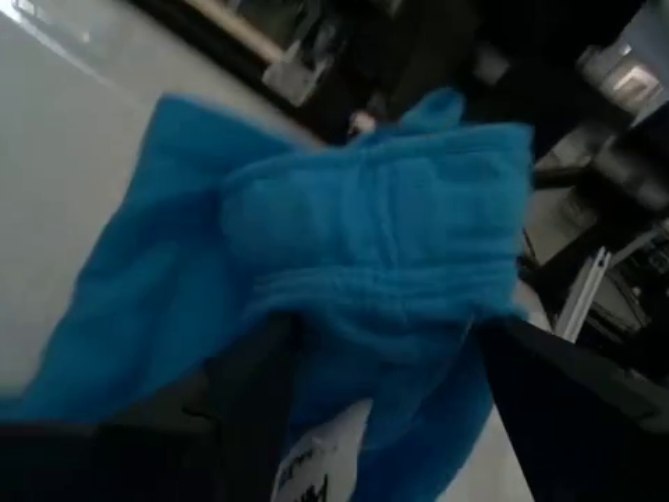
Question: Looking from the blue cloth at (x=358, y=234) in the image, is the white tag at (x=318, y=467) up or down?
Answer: Down

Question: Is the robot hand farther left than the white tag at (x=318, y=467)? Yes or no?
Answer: No

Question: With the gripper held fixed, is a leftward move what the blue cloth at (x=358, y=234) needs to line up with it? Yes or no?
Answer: No

